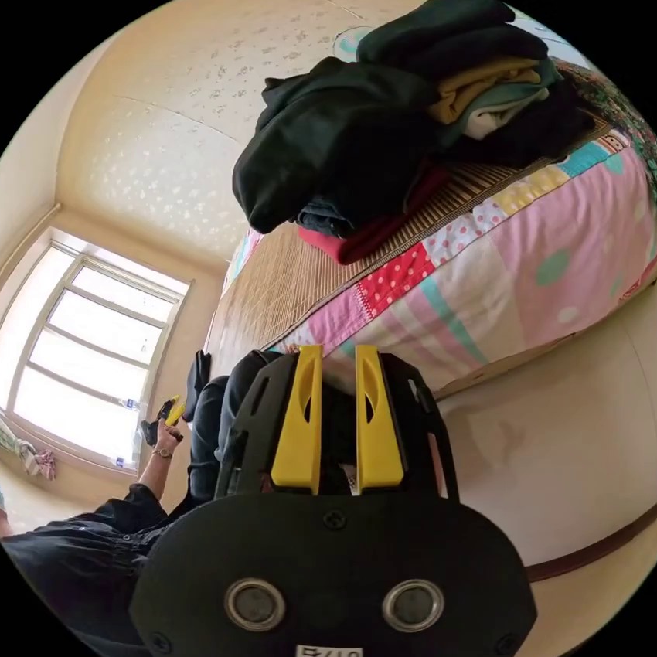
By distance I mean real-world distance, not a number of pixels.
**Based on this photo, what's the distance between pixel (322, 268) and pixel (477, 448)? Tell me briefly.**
It comes to 66.8 centimeters.

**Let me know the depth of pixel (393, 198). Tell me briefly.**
The depth is 24.4 centimeters.

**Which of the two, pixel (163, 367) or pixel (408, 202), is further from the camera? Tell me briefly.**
Pixel (163, 367).

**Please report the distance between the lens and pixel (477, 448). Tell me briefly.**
Approximately 49.6 centimeters.

